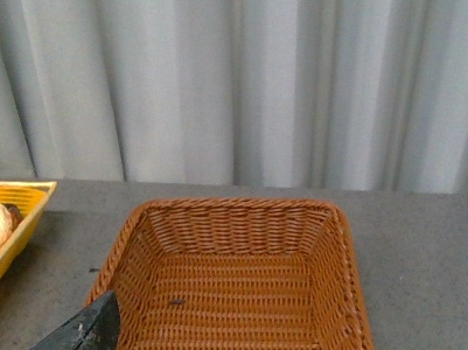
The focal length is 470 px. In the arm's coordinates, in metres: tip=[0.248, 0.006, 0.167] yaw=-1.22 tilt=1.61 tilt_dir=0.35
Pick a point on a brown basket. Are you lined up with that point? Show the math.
Brown basket: at (242, 347)
Spot straight below the gripper: below the image
Gap right in the image ≈ -0.036 m
Gap up in the image ≈ 0.243 m
Image right, in the arm's axes = (cos(yaw), sin(yaw)) = (cos(-1.22), sin(-1.22)) = (0.344, -0.939)
Image up, in the arm's axes = (-sin(yaw), cos(yaw)) = (0.939, 0.344)
Move = gap right * image right + gap up * image up = -0.036 * (0.344, -0.939) + 0.243 * (0.939, 0.344) = (0.216, 0.117) m
Target = tip + move = (0.248, 0.006) + (0.216, 0.117) = (0.464, 0.123) m
Distance to move = sqrt(0.216^2 + 0.117^2) = 0.246 m
Lined up (within 0.02 m)? 0.246 >= 0.02, so no
